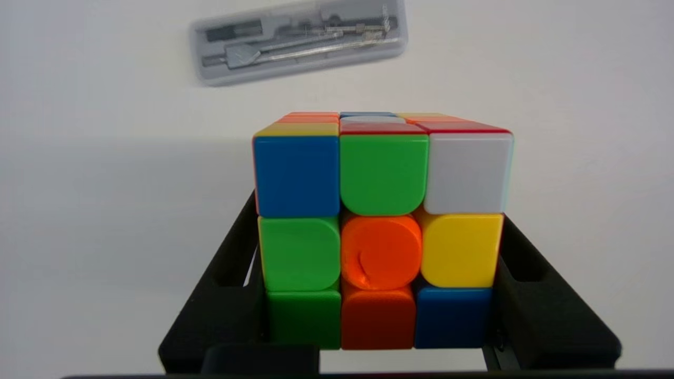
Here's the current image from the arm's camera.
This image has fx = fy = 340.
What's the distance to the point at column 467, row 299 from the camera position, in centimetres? 8.5 cm
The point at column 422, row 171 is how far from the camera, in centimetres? 7.5 cm
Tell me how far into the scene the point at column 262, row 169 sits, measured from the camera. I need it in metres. 0.073 m
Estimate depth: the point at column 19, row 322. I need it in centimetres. 24.7 cm
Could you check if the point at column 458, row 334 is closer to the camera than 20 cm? yes
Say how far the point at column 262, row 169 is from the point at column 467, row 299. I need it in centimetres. 5.9 cm
